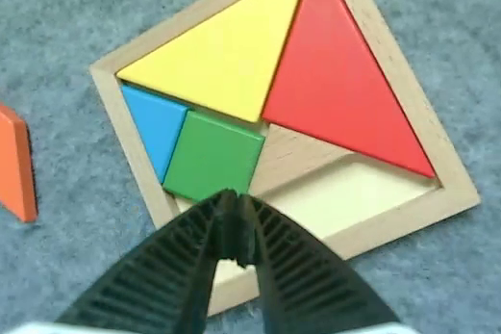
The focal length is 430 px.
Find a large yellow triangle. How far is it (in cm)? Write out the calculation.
Location: (220, 54)
Opposite edges: (212, 17), (263, 104)
Apparent span = √((263 - 212)² + (104 - 17)²) = 101 px
True span ≈ 4.2 cm
Depth = focal length · true span / apparent span = 430 · 4.2 / 101 = 17.9 cm
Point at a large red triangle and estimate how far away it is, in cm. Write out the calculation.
Location: (340, 83)
Opposite edges: (270, 122), (377, 65)
Apparent span = √((377 - 270)² + (122 - 65)²) = 121 px
True span ≈ 4.6 cm
Depth = focal length · true span / apparent span = 430 · 4.6 / 121 = 16.3 cm
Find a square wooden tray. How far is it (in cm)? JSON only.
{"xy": [456, 190], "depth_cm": 15.4}
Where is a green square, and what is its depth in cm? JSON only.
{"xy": [213, 157], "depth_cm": 17.6}
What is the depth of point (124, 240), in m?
0.196
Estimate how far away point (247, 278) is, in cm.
17.2
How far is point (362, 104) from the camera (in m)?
0.162
